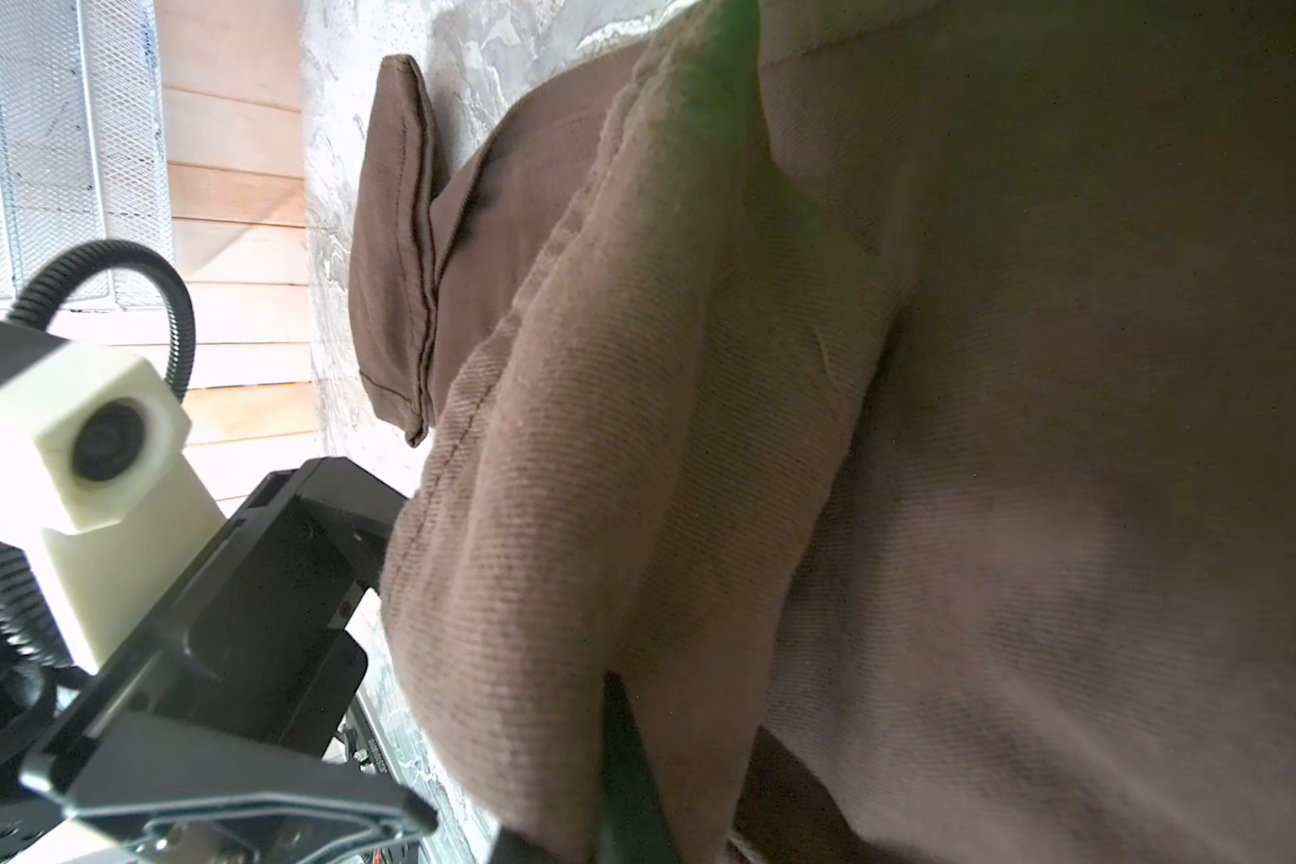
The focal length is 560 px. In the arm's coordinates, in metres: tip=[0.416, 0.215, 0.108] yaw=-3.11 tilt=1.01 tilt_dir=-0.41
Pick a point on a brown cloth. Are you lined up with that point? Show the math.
Brown cloth: at (1091, 100)
Going straight down, the gripper lands at: (848, 576)
Offset right in the image ≈ 0.041 m
Offset up in the image ≈ 0.097 m
Image right, in the arm's axes = (cos(yaw), sin(yaw)) = (cos(-3.11), sin(-3.11)) = (-1.000, -0.032)
Image up, in the arm's axes = (-sin(yaw), cos(yaw)) = (0.032, -1.000)
Move = offset right * image right + offset up * image up = 0.041 * (-1.000, -0.032) + 0.097 * (0.032, -1.000) = (-0.038, -0.098) m
New position = tip + move = (0.416, 0.215) + (-0.038, -0.098) = (0.378, 0.117) m
Distance to move = sqrt((-0.038)^2 + (-0.098)^2) = 0.105 m
Lined up (within 0.02 m)? 0.105 >= 0.02, so no
